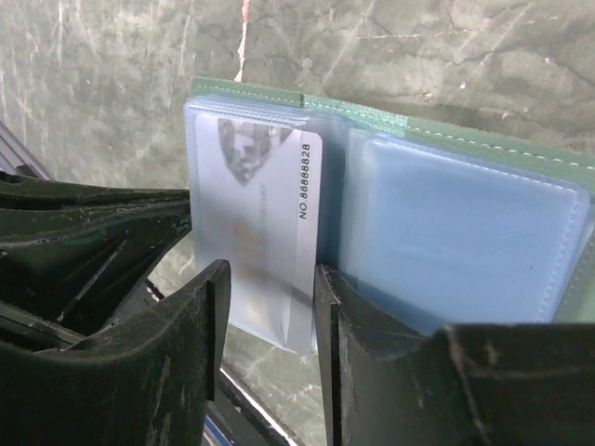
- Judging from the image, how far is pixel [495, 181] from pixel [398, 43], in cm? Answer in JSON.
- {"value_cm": 4.7}
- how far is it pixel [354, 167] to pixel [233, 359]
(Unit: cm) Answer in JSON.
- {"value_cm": 15.3}
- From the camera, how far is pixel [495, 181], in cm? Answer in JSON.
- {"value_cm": 9.6}
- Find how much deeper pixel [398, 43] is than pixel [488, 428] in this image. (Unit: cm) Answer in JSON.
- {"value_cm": 8.2}
